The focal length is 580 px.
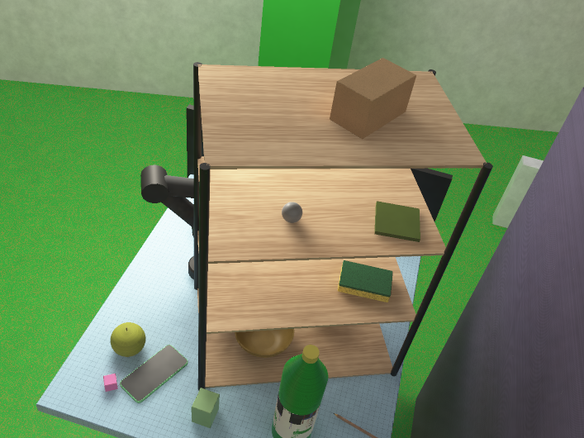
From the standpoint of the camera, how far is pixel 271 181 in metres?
1.186

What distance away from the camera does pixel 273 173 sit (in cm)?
120.5

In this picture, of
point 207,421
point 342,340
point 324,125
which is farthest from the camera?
point 342,340

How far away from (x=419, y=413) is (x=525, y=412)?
113.1 centimetres

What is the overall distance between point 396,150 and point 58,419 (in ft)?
5.784

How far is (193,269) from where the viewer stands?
1.513 m

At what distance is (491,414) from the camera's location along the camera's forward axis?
1.313 m

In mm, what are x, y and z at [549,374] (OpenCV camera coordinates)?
(469, 283, 1047)

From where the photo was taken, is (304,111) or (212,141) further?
(304,111)

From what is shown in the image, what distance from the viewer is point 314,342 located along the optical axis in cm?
143.0

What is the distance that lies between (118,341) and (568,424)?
918 mm

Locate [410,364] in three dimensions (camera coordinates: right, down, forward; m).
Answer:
(0.506, 0.616, 2.455)

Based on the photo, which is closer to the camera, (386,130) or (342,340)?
(386,130)

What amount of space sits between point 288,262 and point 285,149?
45.7 centimetres

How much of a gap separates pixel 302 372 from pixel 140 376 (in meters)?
0.444

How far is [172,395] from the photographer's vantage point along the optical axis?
4.244 feet

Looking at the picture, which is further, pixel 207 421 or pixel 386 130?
pixel 207 421

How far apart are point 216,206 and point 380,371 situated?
23.57 inches

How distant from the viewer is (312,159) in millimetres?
904

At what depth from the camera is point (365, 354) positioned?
1.421 m

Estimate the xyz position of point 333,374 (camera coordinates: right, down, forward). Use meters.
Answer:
(0.098, 0.369, 1.371)

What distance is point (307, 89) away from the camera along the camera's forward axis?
1049 mm

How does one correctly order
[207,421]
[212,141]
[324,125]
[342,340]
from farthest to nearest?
1. [342,340]
2. [207,421]
3. [324,125]
4. [212,141]
